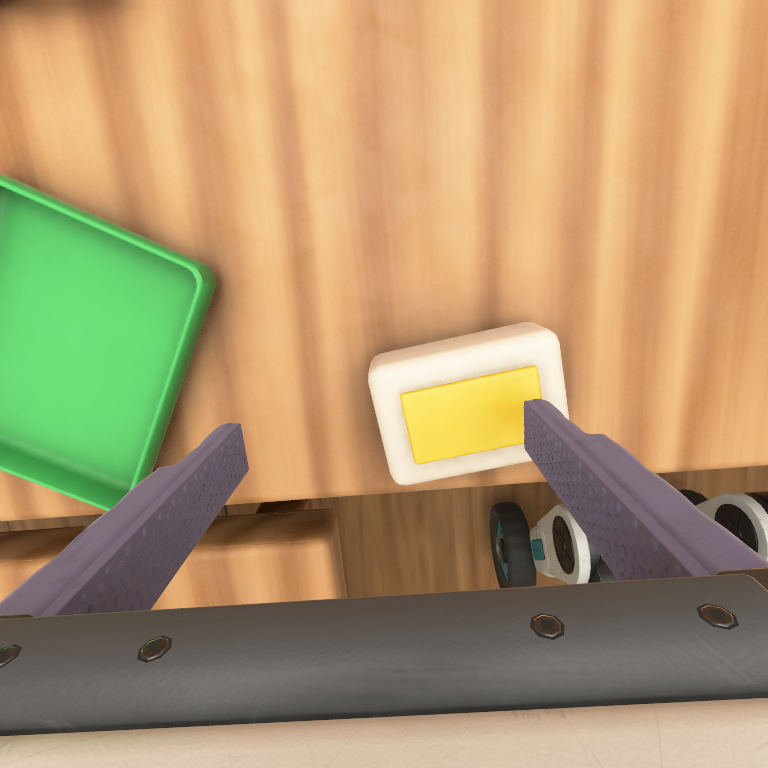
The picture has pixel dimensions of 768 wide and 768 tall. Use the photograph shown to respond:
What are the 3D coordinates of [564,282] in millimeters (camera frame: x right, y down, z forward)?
(104, -58, 257)

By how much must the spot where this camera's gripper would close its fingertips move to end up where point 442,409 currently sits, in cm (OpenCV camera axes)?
(3.0, -1.1, 1.9)

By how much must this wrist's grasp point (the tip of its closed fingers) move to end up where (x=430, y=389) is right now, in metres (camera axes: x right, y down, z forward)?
(0.024, -0.021, 0.017)

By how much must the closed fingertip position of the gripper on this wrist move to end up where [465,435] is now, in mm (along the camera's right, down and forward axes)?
(42, 2, 22)

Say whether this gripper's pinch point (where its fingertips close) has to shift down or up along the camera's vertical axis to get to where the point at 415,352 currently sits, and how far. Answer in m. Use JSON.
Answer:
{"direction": "up", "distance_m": 0.041}

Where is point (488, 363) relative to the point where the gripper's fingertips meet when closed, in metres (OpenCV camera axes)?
(0.053, -0.034, 0.017)

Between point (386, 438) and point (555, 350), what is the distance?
9.7 cm

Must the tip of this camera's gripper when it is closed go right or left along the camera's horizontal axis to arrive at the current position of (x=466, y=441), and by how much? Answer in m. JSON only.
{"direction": "right", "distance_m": 0.043}

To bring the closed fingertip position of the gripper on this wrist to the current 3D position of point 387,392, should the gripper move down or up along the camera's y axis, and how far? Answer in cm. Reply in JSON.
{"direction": "up", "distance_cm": 2.0}

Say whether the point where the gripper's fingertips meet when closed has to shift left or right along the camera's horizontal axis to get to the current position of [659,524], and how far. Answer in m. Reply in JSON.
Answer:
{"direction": "right", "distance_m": 0.065}

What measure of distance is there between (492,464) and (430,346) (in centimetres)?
7.2

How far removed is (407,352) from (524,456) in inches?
3.28

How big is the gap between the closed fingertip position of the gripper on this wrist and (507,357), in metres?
0.074

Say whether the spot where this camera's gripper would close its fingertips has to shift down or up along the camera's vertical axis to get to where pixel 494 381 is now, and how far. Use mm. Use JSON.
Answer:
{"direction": "up", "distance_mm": 25}

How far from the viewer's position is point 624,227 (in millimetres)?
248

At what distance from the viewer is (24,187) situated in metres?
0.232

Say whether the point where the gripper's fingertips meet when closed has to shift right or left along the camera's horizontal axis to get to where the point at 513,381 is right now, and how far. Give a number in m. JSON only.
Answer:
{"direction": "right", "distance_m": 0.065}

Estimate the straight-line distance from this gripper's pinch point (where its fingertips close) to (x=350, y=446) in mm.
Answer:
82

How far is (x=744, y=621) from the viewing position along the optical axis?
0.206 ft

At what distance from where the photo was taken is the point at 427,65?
0.754 feet
